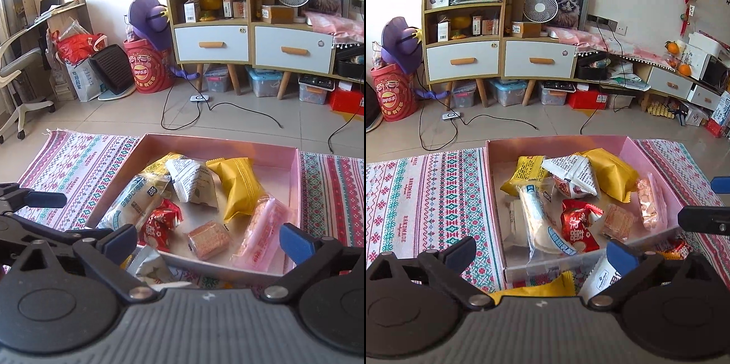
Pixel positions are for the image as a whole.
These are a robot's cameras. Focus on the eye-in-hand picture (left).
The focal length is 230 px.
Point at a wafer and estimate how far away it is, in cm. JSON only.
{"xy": [208, 239], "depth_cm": 25.5}
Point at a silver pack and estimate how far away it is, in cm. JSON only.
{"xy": [151, 267], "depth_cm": 21.2}
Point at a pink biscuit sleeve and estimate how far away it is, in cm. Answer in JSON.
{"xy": [262, 237], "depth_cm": 23.1}
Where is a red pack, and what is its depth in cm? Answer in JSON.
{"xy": [160, 225], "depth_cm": 26.1}
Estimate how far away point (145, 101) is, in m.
1.25
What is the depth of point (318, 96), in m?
1.04
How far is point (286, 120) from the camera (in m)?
1.00
